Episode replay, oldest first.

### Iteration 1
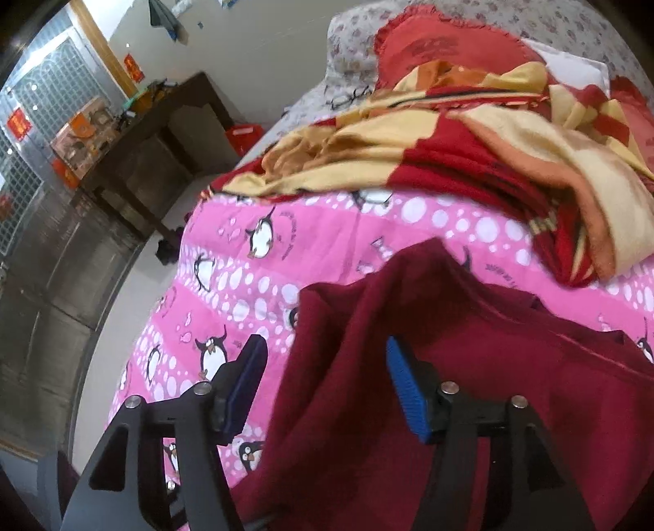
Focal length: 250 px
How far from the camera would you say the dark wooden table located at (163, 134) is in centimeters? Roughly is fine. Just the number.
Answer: 156

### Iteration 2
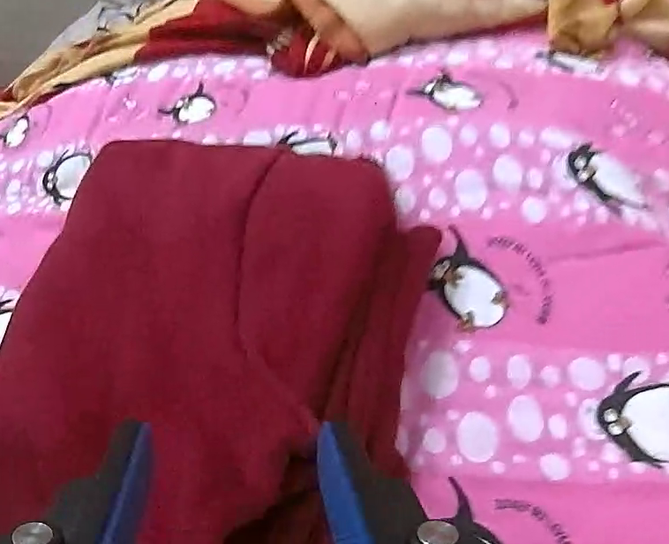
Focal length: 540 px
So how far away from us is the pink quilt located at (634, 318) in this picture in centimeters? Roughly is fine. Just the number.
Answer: 25
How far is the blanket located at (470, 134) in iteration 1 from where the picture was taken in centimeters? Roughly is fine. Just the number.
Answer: 18
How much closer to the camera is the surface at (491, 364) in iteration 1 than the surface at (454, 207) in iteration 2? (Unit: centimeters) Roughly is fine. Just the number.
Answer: 18
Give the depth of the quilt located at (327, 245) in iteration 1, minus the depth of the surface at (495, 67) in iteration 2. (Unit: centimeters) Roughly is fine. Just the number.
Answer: -15
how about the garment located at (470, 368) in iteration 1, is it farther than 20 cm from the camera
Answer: nope
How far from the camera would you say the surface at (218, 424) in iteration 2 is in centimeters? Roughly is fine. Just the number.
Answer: 20
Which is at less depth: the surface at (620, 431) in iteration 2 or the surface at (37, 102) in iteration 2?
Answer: surface at (620, 431) in iteration 2
